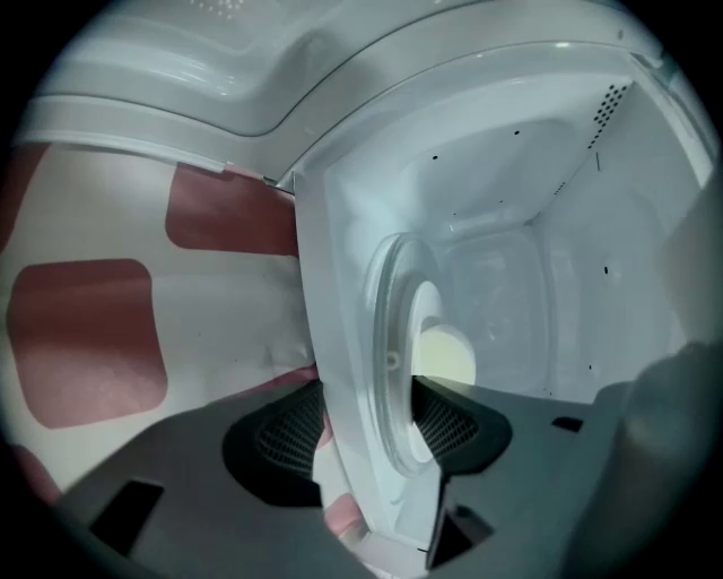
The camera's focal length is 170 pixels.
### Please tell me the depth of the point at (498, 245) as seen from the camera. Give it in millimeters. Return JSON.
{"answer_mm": 226}

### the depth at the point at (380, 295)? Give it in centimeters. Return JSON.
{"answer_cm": 9.9}

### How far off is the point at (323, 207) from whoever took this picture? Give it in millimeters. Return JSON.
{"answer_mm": 82}

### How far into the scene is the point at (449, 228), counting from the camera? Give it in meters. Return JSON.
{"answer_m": 0.231}

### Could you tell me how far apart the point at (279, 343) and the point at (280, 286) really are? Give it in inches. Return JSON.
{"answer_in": 1.4}

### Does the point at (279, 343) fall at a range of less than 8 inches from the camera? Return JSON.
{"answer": true}

